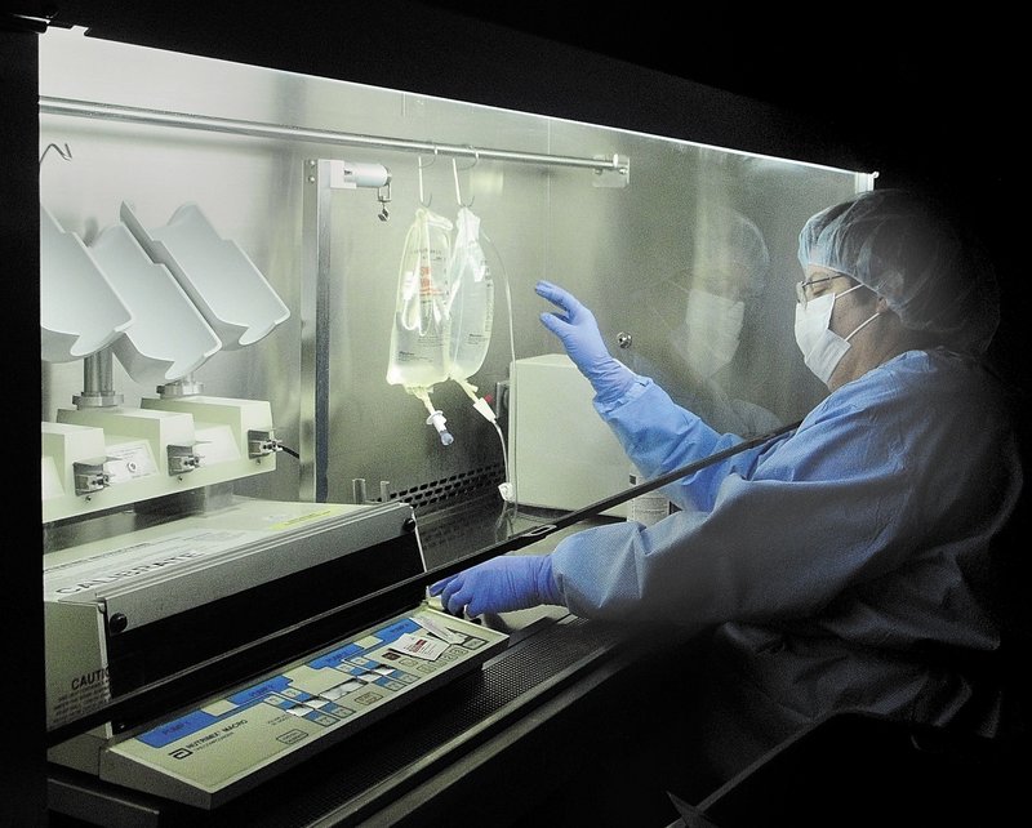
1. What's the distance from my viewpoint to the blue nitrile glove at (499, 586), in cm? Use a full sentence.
From the lens, the blue nitrile glove at (499, 586) is about 222.8 centimetres away.
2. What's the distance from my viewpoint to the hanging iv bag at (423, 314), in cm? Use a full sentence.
From the lens, the hanging iv bag at (423, 314) is about 221.8 centimetres away.
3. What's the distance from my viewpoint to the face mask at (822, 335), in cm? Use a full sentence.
From the lens, the face mask at (822, 335) is about 265.6 centimetres away.
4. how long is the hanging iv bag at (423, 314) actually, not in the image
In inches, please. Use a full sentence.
The object referred to as the hanging iv bag at (423, 314) is roughly 12.2 inches long.
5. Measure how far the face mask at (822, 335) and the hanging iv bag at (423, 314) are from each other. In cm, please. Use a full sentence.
The vector from the face mask at (822, 335) to the hanging iv bag at (423, 314) has a length of 75.2 centimetres.
